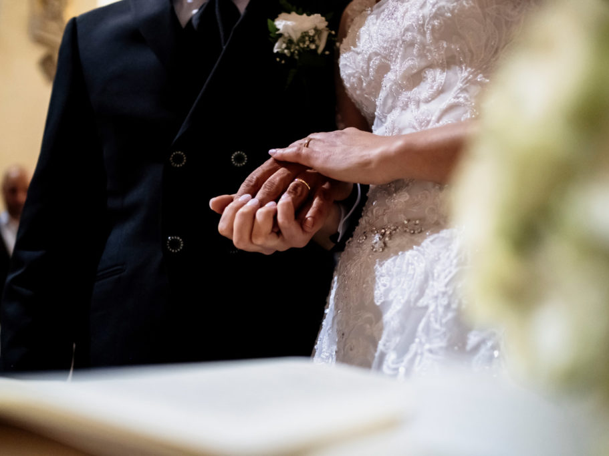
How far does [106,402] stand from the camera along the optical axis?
0.24 meters

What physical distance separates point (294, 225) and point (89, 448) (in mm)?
612

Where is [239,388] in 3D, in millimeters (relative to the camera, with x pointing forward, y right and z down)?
(268, -29, 72)

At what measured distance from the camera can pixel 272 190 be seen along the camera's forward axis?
0.91 m

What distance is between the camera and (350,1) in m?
1.17

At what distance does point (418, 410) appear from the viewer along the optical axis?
7.9 inches

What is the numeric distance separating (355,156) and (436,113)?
134 millimetres

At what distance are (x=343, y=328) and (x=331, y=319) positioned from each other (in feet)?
0.25

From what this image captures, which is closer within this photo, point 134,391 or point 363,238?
point 134,391

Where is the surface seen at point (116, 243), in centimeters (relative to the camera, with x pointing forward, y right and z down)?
(124, -39, 3)

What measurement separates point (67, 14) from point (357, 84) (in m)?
4.22

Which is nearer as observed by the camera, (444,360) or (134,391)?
(134,391)

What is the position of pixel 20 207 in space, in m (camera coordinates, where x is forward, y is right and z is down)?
(4.55, -2.19, -0.16)

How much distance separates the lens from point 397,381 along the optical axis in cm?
29

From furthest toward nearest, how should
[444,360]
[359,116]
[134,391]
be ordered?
1. [359,116]
2. [444,360]
3. [134,391]

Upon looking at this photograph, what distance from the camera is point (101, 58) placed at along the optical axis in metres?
1.33

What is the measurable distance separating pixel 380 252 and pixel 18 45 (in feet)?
16.1

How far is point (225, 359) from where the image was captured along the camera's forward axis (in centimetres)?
119

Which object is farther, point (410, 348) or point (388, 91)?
point (388, 91)

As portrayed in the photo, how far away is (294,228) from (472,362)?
303 mm

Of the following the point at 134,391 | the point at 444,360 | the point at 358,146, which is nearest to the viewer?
the point at 134,391

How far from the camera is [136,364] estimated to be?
1.18 m

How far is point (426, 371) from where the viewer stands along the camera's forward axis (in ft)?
2.44
